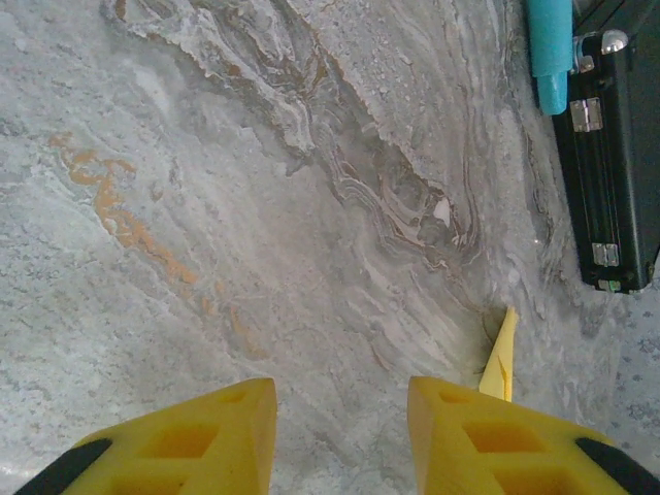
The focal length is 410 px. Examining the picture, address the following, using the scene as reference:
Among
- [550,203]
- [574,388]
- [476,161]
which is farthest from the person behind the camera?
[574,388]

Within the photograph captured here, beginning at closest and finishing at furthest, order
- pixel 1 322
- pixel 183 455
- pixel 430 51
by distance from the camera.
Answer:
pixel 183 455 → pixel 1 322 → pixel 430 51

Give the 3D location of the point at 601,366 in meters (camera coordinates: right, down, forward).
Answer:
(0.396, 0.176, 0.594)

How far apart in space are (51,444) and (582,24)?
49.2 centimetres

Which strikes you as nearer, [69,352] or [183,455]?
[183,455]

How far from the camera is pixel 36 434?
0.136 m

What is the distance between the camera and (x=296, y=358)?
0.685ft

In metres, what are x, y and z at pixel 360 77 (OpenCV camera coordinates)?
(0.014, -0.095, 0.225)

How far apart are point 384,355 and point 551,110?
0.918ft

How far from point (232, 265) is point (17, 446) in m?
0.096

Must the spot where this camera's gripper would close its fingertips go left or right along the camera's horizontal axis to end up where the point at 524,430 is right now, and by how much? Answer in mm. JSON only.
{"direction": "right", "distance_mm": 31}

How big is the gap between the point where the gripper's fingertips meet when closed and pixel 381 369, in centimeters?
16.9

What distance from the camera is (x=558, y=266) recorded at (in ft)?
1.462

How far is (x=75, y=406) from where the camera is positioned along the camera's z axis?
0.143 meters

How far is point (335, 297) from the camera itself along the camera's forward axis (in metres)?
0.224

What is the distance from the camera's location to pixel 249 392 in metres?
0.081

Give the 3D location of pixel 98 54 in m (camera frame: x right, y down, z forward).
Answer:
(-0.083, -0.068, 0.140)

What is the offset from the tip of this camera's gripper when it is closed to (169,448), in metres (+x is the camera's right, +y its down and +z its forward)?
(-0.030, 0.000, -0.023)

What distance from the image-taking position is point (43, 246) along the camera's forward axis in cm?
13.3

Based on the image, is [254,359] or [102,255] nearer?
[102,255]

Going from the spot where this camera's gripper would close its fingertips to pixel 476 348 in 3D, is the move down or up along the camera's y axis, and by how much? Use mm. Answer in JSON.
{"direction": "down", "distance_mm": 48}

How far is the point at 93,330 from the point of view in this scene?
14.5 centimetres

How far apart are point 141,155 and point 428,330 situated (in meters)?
0.215

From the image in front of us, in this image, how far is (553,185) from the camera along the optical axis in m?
0.420

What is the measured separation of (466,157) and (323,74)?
144 millimetres

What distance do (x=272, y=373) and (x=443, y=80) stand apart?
0.724 feet

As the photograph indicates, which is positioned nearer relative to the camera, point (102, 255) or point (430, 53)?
point (102, 255)
